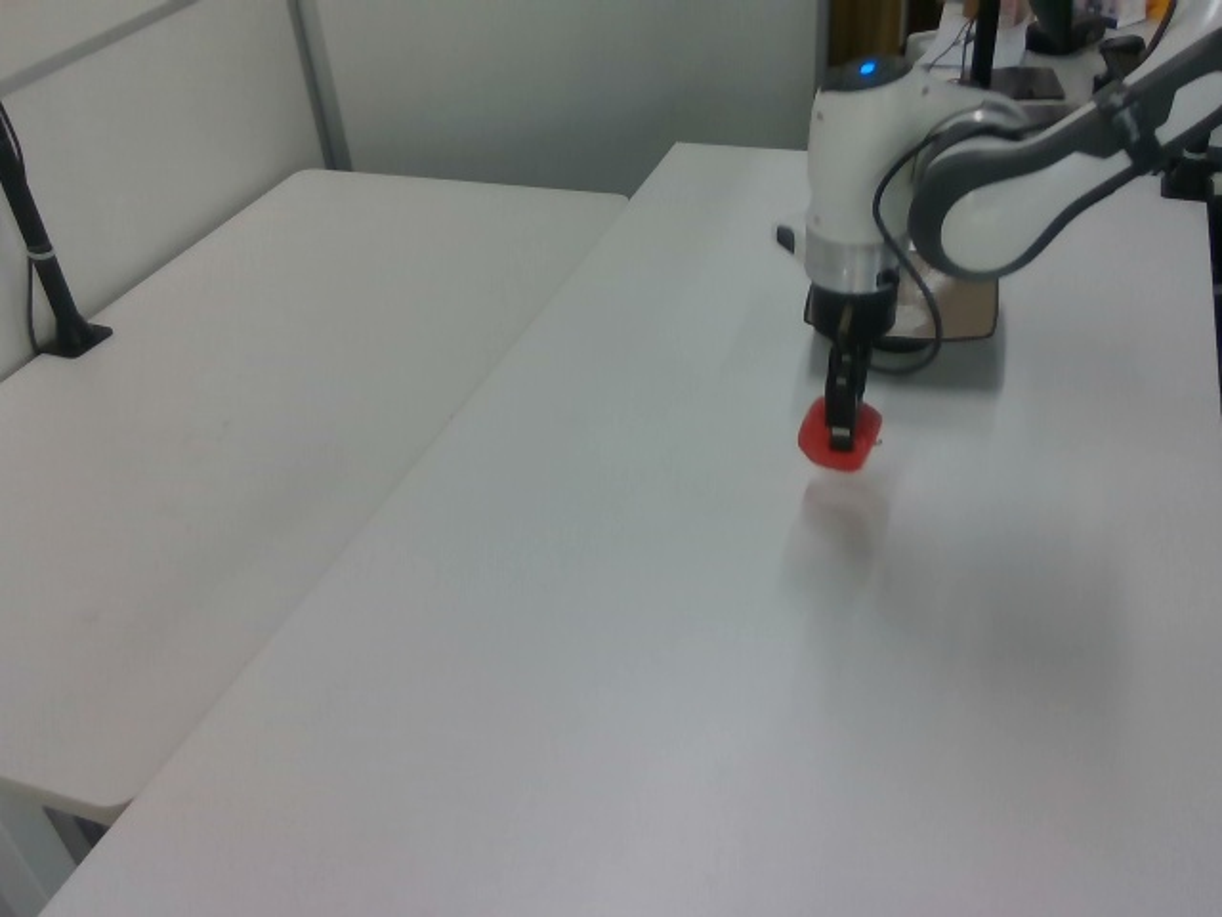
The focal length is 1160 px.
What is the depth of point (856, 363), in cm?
102.6
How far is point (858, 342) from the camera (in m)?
1.015
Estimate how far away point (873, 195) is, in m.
0.920
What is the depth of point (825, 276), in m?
0.980
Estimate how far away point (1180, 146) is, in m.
0.798
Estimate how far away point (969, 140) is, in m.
0.856
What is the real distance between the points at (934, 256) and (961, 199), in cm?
5.0
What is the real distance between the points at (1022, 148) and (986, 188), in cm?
3.9
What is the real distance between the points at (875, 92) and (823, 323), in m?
0.214
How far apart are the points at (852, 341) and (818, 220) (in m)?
0.116
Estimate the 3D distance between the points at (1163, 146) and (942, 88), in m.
0.171
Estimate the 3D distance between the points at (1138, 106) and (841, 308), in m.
0.288
